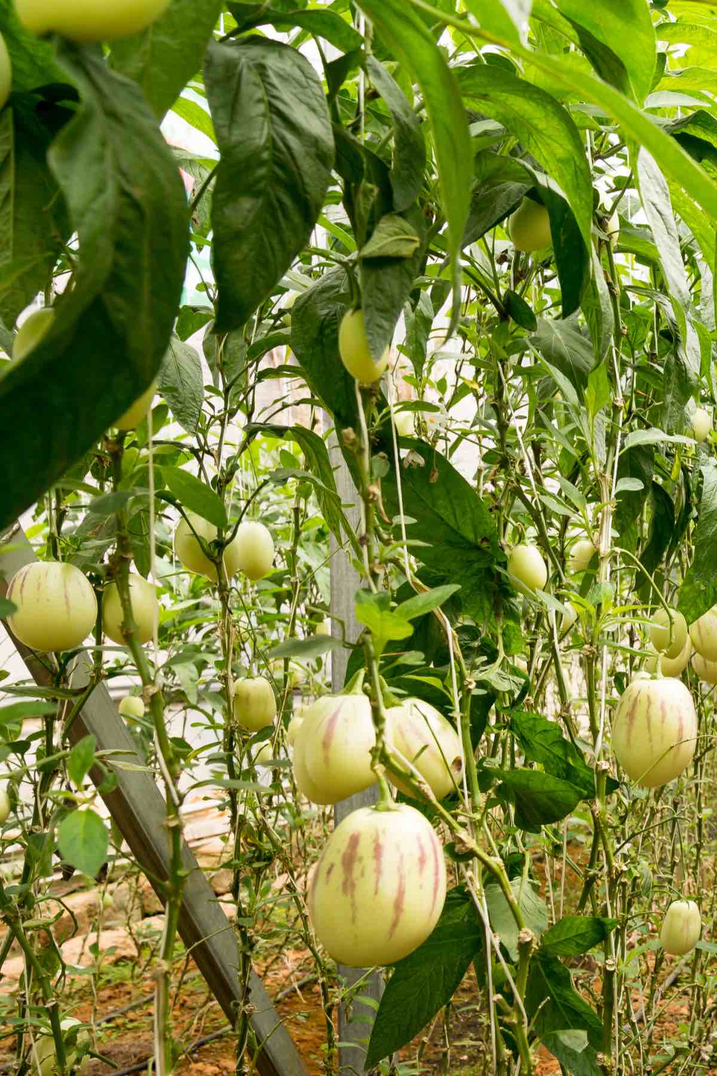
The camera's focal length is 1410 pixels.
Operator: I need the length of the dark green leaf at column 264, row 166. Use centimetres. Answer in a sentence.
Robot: It's 15.1cm long.
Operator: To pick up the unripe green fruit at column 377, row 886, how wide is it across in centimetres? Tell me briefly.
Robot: Somewhere near 7.8cm.
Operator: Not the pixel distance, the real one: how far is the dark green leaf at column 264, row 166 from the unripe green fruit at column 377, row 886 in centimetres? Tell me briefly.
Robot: Best guess: 41.2cm.
